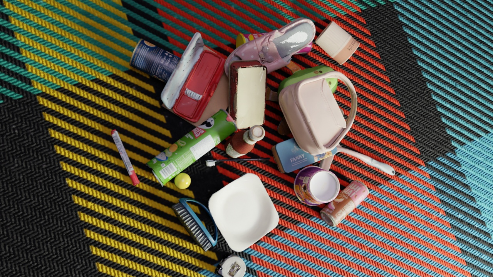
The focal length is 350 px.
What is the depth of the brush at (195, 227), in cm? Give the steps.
Opposite edges: (180, 198), (215, 245)
Actual span across the view ≈ 14.4 cm
Apparent span = √((215 − 180)² + (245 − 198)²) = 59 px
Depth = focal length × actual span ÷ apparent span = 350 × 14.4 ÷ 59 = 85.4 cm
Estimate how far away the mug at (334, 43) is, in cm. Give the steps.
Opposite edges: (323, 30), (351, 55)
Actual span across the view ≈ 11.6 cm
Apparent span = √((351 − 323)² + (55 − 30)²) = 38 px
Depth = focal length × actual span ÷ apparent span = 350 × 11.6 ÷ 38 = 106.8 cm
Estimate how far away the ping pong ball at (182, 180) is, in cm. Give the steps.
Opposite edges: (174, 181), (191, 181)
Actual span across the view ≈ 4.2 cm
Apparent span = 191 − 174 = 17 px
Depth = focal length × actual span ÷ apparent span = 350 × 4.2 ÷ 17 = 86.5 cm
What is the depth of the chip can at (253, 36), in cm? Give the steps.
Opposite edges: (236, 39), (311, 47)
Actual span across the view ≈ 21.7 cm
Apparent span = √((311 − 236)² + (47 − 39)²) = 75 px
Depth = focal length × actual span ÷ apparent span = 350 × 21.7 ÷ 75 = 101.3 cm
